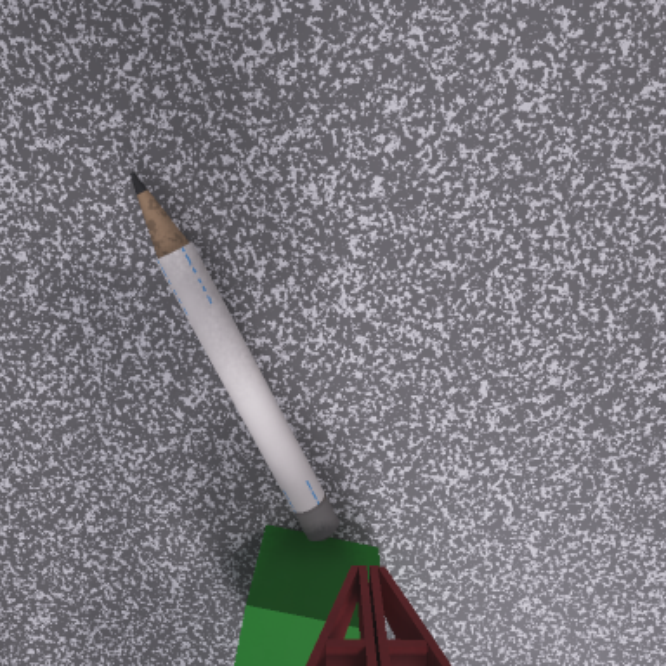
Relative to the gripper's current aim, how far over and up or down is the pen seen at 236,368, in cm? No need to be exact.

Left by 3 centimetres; up by 4 centimetres.

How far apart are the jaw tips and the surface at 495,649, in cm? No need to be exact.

7 centimetres.

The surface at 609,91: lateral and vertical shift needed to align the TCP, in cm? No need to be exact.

Right by 5 centimetres; up by 10 centimetres.

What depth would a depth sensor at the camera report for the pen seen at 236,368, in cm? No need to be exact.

15 centimetres.

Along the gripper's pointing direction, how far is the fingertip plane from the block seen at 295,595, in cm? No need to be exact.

1 centimetre.

